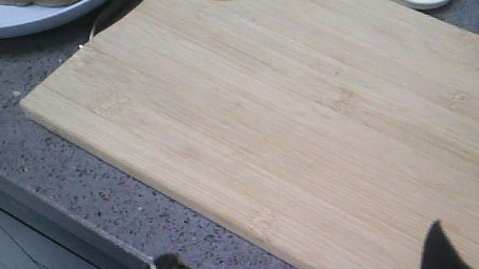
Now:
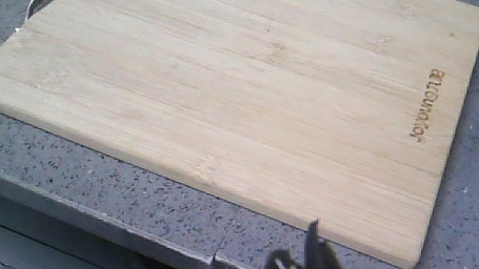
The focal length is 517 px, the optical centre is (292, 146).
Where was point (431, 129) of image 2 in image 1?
out of view
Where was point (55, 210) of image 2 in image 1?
[99, 243]
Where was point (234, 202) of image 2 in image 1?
[286, 261]
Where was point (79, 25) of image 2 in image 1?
[144, 49]
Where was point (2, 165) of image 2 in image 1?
[52, 191]
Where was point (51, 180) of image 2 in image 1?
[99, 213]
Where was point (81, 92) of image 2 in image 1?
[139, 123]
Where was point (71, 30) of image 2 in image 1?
[135, 54]
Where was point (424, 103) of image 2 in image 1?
out of view
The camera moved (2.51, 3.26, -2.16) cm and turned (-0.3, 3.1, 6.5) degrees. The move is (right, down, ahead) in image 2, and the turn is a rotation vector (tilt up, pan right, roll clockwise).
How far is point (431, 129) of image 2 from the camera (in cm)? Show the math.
In image 1: out of view, so can't triangulate
Depth ≈ 35.8 cm
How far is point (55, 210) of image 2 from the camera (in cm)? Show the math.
In image 1: (99, 243)
Lens distortion: small
With the camera's turn undone = (99, 243) rotated by (0.3, -3.1, -6.5) degrees = (79, 266)
Shift in y = 266 - 210 = 56 px
Pixels from centre = 266 - 146 = 120 px
Depth = (focal length · move down - pixels from centre · move ahead) / shift = (517 · 3.26 - 120 · (-2.16)) / 56 = (1685.42 - (-259.2)) / 56 = 1944.62 / 56 = 34.7 cm
